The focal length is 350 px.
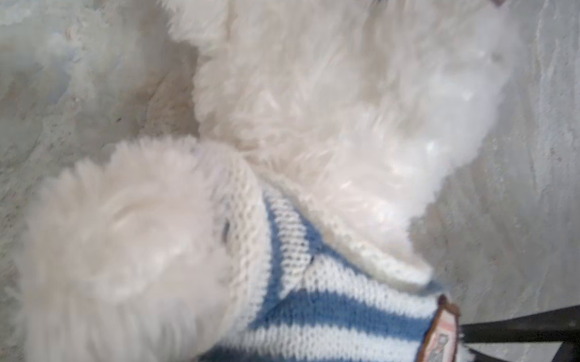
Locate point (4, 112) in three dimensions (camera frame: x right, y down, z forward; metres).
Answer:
(-0.119, -0.028, 0.127)

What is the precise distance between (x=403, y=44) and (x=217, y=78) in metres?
0.06

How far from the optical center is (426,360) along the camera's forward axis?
0.386ft

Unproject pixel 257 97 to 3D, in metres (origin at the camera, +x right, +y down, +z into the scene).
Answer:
(-0.013, -0.026, 0.122)

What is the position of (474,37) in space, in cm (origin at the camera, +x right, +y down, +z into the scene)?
(5.0, -3.7, 12.1)

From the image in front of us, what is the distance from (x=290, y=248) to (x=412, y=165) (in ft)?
0.18

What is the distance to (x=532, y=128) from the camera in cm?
37.7

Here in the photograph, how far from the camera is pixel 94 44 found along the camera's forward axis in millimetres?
155

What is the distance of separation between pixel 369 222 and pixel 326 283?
0.096 feet

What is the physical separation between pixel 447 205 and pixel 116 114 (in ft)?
0.79

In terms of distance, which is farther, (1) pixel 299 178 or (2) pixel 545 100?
(2) pixel 545 100

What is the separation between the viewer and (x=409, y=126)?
0.12 meters

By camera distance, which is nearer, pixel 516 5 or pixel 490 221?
pixel 490 221

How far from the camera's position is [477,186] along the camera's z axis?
31.5 cm

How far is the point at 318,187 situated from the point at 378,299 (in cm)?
3.6

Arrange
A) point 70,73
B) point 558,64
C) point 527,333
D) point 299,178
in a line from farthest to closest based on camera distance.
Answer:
point 558,64
point 527,333
point 70,73
point 299,178

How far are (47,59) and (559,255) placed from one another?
433 mm

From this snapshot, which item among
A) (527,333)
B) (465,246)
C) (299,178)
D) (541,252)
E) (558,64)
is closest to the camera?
(299,178)

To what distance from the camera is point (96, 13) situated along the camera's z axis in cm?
15.8

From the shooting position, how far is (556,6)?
1.424 feet

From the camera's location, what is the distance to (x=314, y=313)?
3.54 inches

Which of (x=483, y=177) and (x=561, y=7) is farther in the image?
(x=561, y=7)

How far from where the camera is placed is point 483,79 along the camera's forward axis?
12.4 centimetres
